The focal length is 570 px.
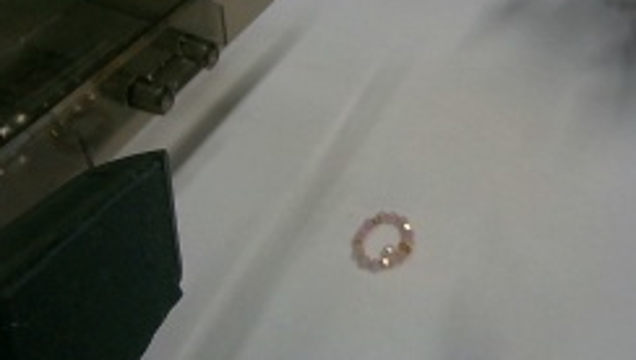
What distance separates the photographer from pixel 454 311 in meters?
0.218

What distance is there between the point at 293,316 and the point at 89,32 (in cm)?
14.2

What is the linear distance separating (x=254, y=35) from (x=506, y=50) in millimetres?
152

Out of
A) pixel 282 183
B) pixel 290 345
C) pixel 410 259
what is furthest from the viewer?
pixel 282 183

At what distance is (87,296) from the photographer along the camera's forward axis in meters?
0.072

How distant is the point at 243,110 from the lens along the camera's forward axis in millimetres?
298

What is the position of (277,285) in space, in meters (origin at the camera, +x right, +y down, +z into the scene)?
(-0.015, 0.041, 0.230)

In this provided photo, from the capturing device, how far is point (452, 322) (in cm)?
21.6

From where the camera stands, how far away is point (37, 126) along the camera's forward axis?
15.1 cm

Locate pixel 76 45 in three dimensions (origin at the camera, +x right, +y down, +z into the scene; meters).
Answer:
(-0.095, -0.054, 0.241)

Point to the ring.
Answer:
[381,241]

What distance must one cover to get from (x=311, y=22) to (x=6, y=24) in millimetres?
177

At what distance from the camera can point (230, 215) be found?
10.01 inches

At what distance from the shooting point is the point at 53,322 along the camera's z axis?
0.067m

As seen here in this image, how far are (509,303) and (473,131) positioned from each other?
0.098 meters

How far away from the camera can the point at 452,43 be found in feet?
1.090

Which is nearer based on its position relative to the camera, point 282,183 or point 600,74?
point 282,183

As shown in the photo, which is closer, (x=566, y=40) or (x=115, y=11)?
(x=115, y=11)
